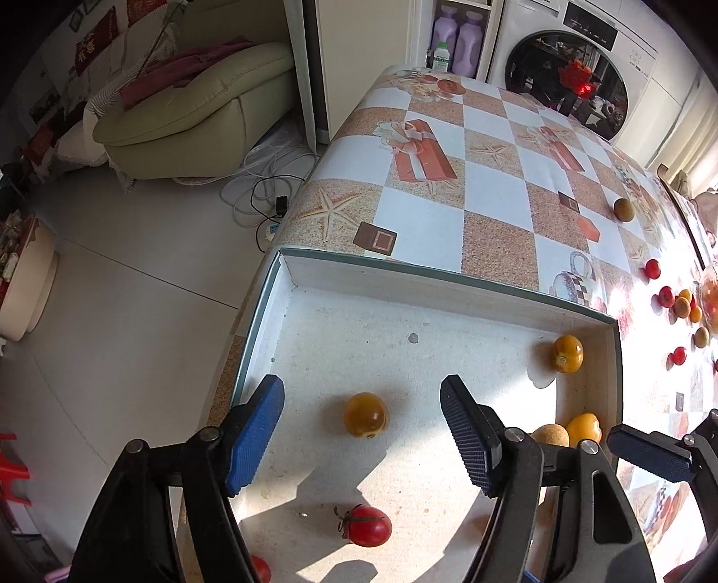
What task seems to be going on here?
The gripper seems to be moving small fruits between the table and a shallow box.
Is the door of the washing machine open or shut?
Shut
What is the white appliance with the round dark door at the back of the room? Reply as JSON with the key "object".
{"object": "washing machine"}
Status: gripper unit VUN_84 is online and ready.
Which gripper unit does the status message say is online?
The status message says gripper unit VUN_84 is online.
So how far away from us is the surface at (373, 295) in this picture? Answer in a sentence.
The depth is 15.1 cm.
